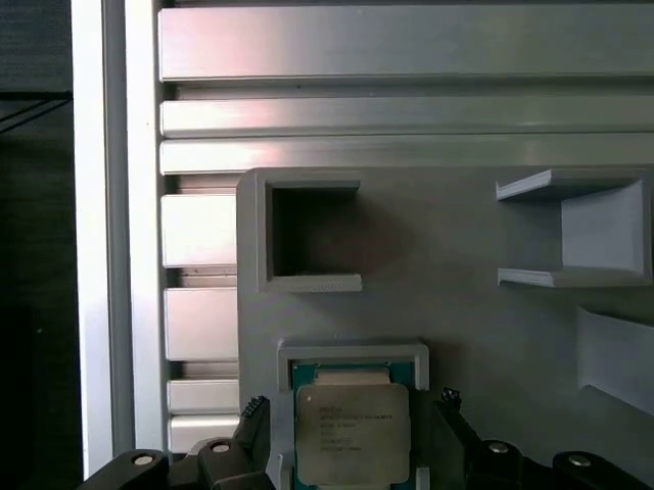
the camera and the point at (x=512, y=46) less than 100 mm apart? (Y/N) N.
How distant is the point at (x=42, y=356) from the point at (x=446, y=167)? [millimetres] About 1161 mm, straight-line.
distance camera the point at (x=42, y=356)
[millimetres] Estimated at 997 mm.
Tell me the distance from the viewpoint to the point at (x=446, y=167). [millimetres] Somewhere near 167 mm.
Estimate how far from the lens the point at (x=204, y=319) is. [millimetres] I'd estimate 172 mm.
